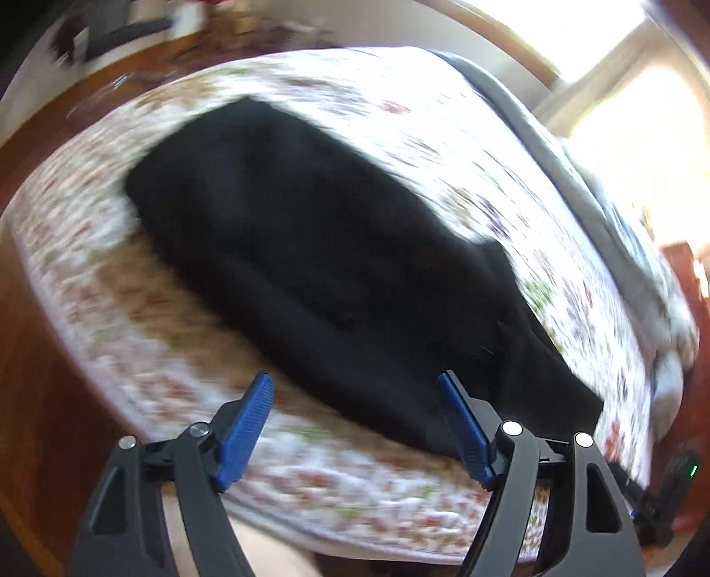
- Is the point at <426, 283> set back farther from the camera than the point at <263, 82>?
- No.
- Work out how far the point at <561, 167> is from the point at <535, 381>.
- 40.0in.
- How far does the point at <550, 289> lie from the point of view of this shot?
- 14.5in.
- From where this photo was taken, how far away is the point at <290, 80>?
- 12.3in.
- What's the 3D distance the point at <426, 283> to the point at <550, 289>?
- 12.3in.
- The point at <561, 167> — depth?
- 29.3in.
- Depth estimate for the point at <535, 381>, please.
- 9.1in.
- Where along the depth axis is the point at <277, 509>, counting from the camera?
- 4.9in.
